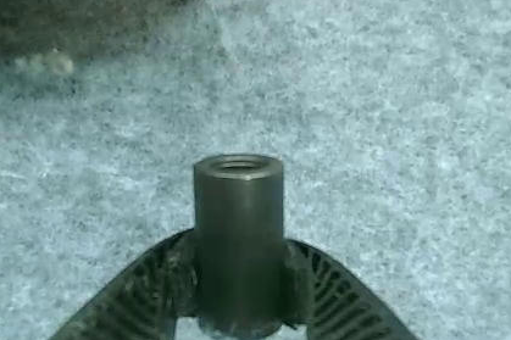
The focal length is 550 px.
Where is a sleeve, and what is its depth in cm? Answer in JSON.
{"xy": [239, 216], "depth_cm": 11.1}
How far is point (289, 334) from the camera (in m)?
0.155
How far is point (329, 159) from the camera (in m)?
0.162
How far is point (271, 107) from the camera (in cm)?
16.5
